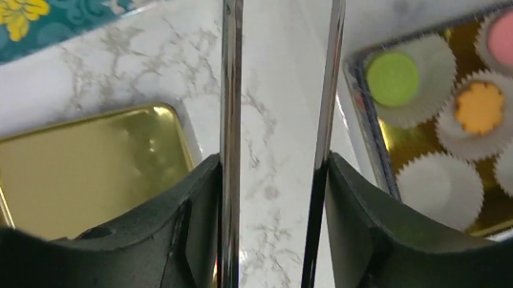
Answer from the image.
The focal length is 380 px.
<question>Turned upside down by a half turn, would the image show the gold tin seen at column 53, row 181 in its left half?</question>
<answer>no</answer>
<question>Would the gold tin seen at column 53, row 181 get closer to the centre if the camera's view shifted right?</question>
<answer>no</answer>
